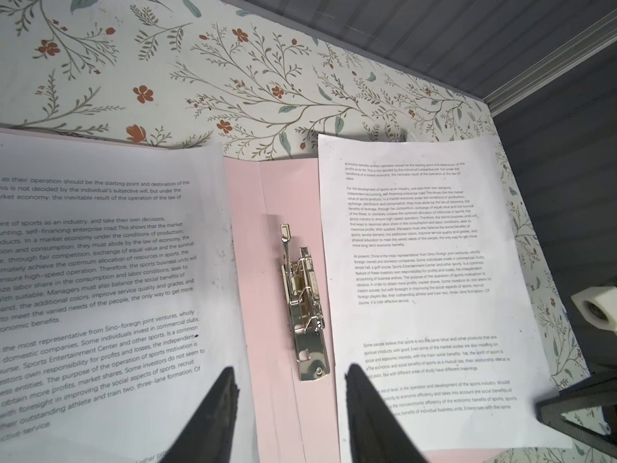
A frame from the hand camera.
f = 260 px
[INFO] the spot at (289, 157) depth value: 11.6 inches
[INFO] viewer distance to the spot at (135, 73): 8.9 inches
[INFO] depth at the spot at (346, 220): 11.6 inches
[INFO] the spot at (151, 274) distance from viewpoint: 7.5 inches
